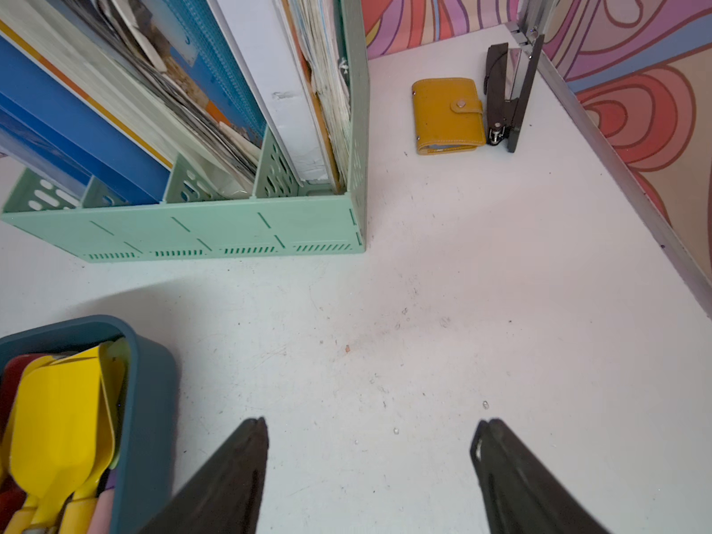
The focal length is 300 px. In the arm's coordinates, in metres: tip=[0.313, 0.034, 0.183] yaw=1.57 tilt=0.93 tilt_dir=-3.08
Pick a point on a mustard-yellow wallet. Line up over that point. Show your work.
Mustard-yellow wallet: at (447, 104)
Spot straight below the gripper: (397, 430)
Gap right in the picture ≈ 0.071 m
Gap up in the picture ≈ 0.345 m
Picture right, in the arm's axes = (cos(yaw), sin(yaw)) = (cos(1.57), sin(1.57)) = (0.001, 1.000)
Picture up, in the arm's axes = (-sin(yaw), cos(yaw)) = (-1.000, 0.001)
Move = gap right · picture right + gap up · picture up = 0.071 · (0.001, 1.000) + 0.345 · (-1.000, 0.001) = (-0.345, 0.071) m
Target = tip + move = (0.313, 0.034) + (-0.345, 0.071) = (-0.032, 0.105) m
Length of the move = √((-0.345)² + 0.071²) = 0.352 m
Lined up to begin with (within 0.02 m)? 0.352 ≥ 0.02, so no
